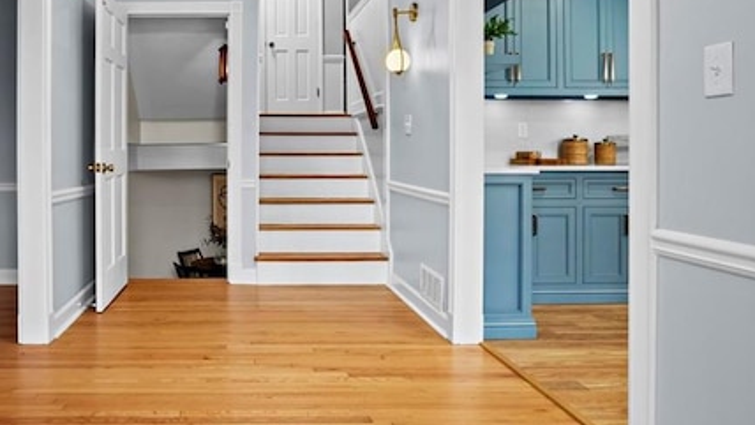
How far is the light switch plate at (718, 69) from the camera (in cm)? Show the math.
Edges: (718, 42), (719, 97)
Actual size ≈ 12.5 cm
Apparent size = √((719 − 718)² + (97 − 42)²) = 55 px
Focal length ≈ 670 px
Depth = focal length × actual size ÷ apparent size = 670 × 12.5 ÷ 55 = 152.3 cm
